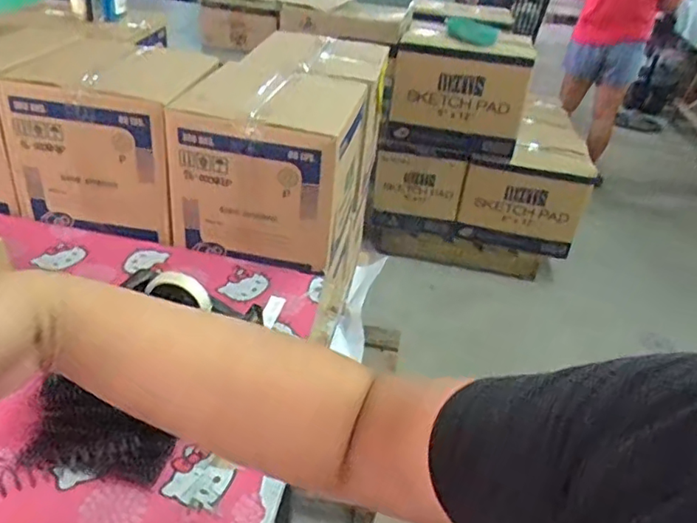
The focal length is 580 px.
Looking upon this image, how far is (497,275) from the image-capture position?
2.366 meters

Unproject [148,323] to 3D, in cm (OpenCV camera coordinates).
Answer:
(-11.4, 3.5, 33.2)

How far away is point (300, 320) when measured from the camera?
910 millimetres

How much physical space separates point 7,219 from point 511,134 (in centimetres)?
166.1

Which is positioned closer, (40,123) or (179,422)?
(179,422)

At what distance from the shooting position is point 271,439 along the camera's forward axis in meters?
0.356

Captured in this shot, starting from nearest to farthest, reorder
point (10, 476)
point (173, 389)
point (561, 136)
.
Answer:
point (173, 389) < point (10, 476) < point (561, 136)

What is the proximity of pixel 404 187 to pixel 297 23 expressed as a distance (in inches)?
26.23

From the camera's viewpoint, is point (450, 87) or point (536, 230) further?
point (536, 230)

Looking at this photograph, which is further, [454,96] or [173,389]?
[454,96]

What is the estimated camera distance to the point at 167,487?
2.095ft

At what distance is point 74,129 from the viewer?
3.052ft

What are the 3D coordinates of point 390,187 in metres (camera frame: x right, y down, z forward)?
(0.157, -0.271, 2.150)

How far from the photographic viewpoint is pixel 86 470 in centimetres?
64.5

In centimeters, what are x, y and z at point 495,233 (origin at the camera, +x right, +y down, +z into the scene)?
(55.5, -10.8, 220.5)

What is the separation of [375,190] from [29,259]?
1411mm

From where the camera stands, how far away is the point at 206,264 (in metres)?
0.991

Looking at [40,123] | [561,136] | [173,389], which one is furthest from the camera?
[561,136]

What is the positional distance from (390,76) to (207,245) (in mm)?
1064

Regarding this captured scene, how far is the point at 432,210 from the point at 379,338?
63.2 cm

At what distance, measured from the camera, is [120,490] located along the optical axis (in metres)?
0.638

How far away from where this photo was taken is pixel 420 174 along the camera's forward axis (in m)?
2.066

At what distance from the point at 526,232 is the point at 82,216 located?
5.455 feet
